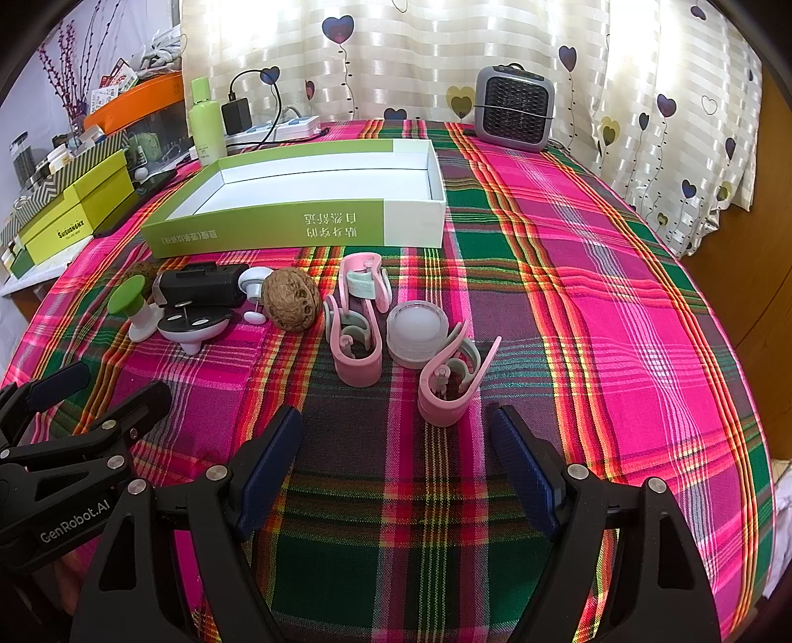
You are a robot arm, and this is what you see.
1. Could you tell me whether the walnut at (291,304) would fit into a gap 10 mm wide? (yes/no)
No.
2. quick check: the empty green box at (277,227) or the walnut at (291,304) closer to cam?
the walnut
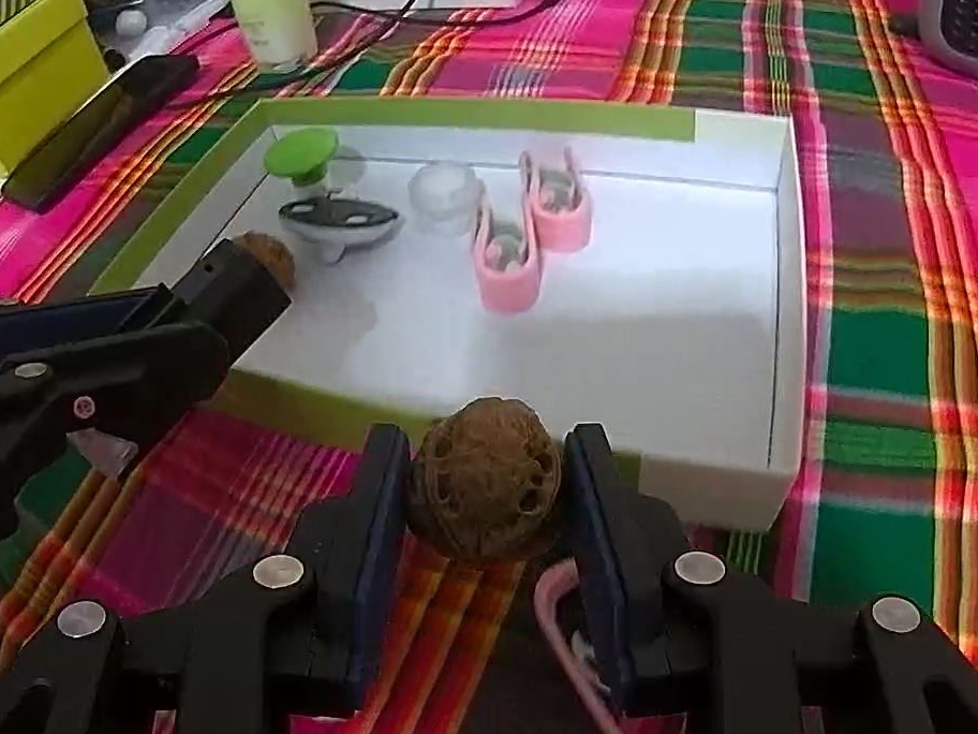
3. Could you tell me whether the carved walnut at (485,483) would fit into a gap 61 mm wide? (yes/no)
Yes.
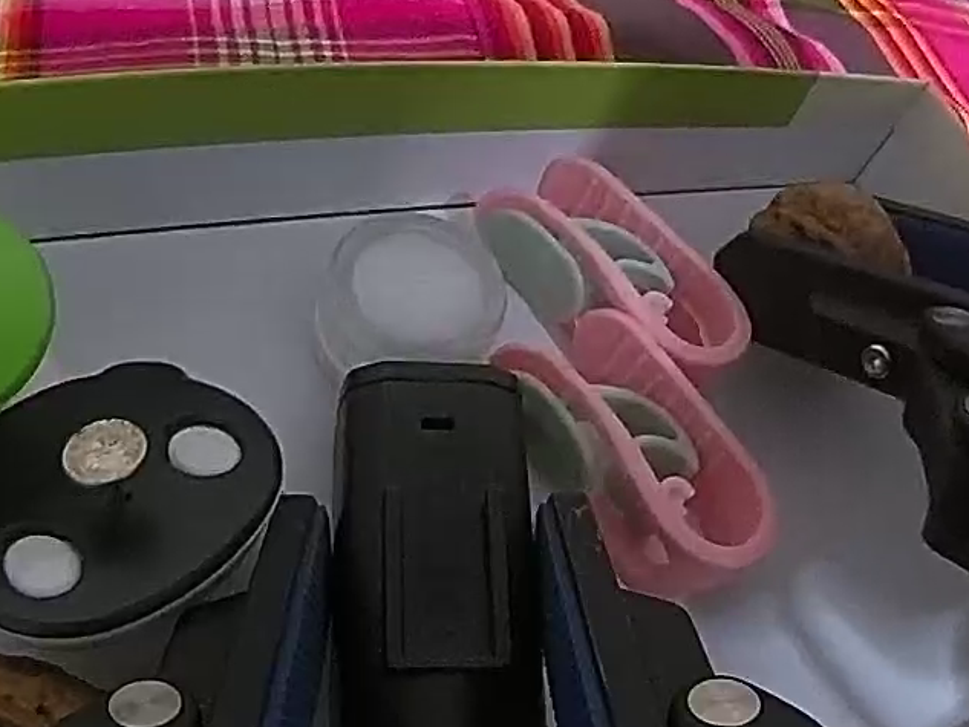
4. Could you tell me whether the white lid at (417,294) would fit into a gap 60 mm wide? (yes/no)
Yes.
